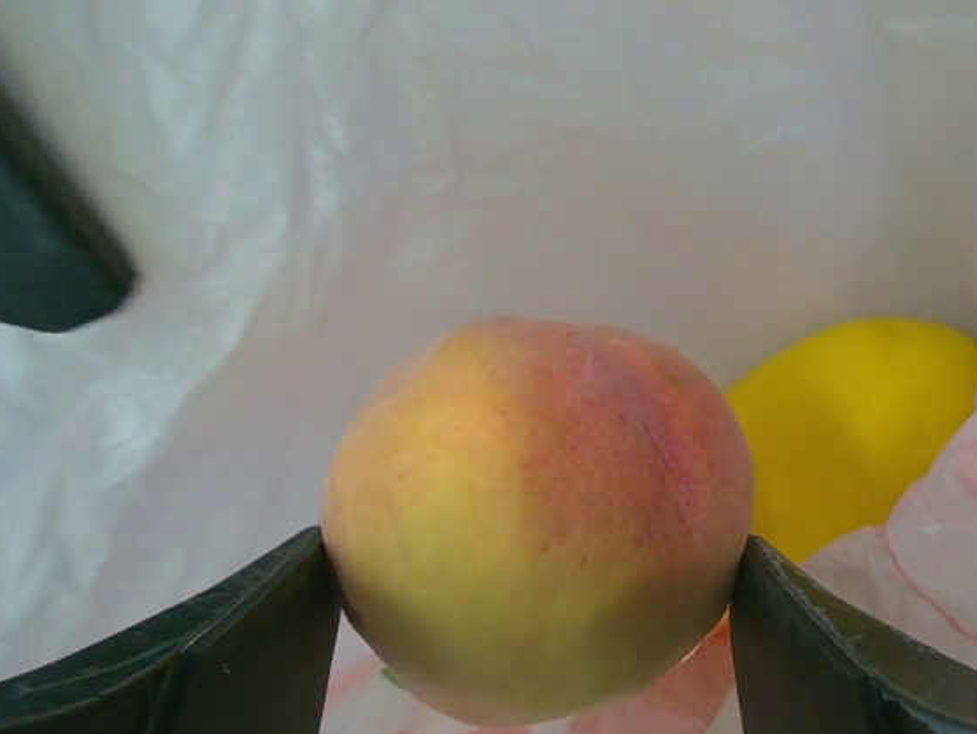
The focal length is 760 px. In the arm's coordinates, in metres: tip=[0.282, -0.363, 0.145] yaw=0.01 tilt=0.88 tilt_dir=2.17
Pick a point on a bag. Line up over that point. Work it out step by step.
Bag: pixel (744, 171)
Where the gripper would land: (537, 551)
Offset right in the picture ≈ -0.008 m (measured in the arm's xy plane; from this camera angle, the point appears right of the landing spot)
Offset up in the picture ≈ 0.092 m
Picture right, in the arm's axes = (cos(yaw), sin(yaw)) = (cos(0.01), sin(0.01)) = (1.000, 0.010)
Picture up, in the arm's axes = (-sin(yaw), cos(yaw)) = (-0.010, 1.000)
Move = offset right × picture right + offset up × picture up = -0.008 × (1.000, 0.010) + 0.092 × (-0.010, 1.000) = (-0.009, 0.092) m
Goal = tip + move = (0.282, -0.363) + (-0.009, 0.092) = (0.273, -0.271) m
Distance to move = √((-0.009)² + 0.092²) = 0.092 m
Lined up already (within 0.02 m)? 0.092 ≥ 0.02, so no
